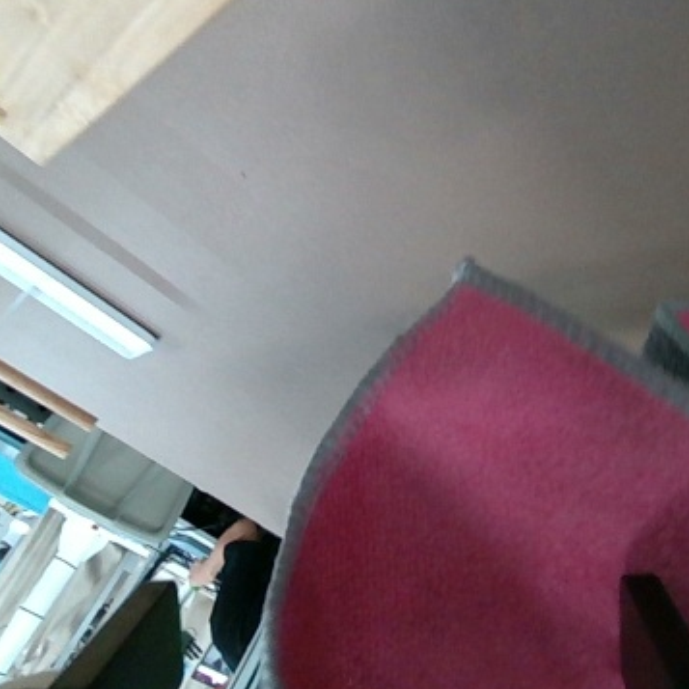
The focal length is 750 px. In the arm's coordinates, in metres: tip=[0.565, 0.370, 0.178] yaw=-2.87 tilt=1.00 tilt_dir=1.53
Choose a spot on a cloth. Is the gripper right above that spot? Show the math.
Cloth: at (514, 462)
Where the gripper would land: (403, 587)
Error right in the image ≈ 0.011 m
Error up in the image ≈ 0.007 m
Image right, in the arm's axes = (cos(yaw), sin(yaw)) = (cos(-2.87), sin(-2.87)) = (-0.963, -0.268)
Image up, in the arm's axes = (-sin(yaw), cos(yaw)) = (0.268, -0.963)
Move = error right · image right + error up · image up = 0.011 · (-0.963, -0.268) + 0.007 · (0.268, -0.963) = (-0.009, -0.010) m
New position = tip + move = (0.565, 0.370) + (-0.009, -0.010) = (0.556, 0.360) m
Distance to move = √((-0.009)² + (-0.010)²) = 0.013 m
Lined up (within 0.02 m)? 0.013 < 0.02, so yes
